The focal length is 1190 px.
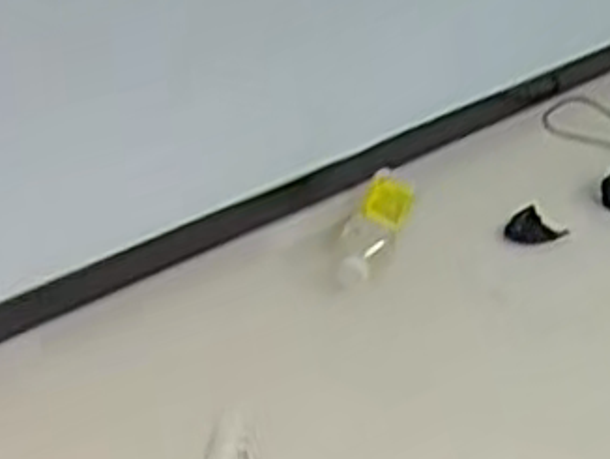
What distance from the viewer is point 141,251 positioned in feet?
3.895

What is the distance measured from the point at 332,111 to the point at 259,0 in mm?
273

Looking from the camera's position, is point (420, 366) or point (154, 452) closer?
point (154, 452)

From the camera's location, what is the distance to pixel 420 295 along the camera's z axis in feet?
4.040

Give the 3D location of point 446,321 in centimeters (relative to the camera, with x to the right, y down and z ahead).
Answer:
(14.2, 9.3, 121.3)

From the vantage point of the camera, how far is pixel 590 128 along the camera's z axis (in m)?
1.537

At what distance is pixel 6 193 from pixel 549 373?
1.861 feet

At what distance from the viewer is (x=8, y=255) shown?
1013 millimetres

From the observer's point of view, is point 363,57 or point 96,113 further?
point 363,57

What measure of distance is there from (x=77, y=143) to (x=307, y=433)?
13.87 inches

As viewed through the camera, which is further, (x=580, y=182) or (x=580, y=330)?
(x=580, y=182)

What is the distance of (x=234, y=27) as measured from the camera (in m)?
0.979

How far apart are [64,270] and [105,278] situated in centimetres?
6.4

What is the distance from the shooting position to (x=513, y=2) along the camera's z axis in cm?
135.6

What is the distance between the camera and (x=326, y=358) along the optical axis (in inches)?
45.59

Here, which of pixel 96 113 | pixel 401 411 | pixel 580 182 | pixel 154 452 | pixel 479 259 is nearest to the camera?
pixel 96 113

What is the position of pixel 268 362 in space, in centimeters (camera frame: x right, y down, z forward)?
(-3.4, 12.6, 112.3)

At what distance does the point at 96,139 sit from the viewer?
3.141 ft

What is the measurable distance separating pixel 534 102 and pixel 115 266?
62.9cm

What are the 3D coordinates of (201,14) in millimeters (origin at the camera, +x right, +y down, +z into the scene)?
(-80, -164, 917)

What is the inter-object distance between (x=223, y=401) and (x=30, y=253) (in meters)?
0.221

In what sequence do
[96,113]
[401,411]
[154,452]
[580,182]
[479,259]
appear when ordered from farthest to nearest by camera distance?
[580,182]
[479,259]
[401,411]
[154,452]
[96,113]

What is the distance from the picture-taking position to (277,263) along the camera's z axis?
1.296m
